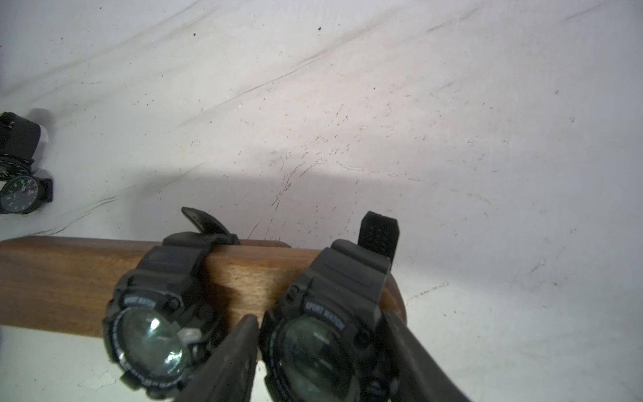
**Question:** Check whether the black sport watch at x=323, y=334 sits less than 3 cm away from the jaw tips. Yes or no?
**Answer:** Yes.

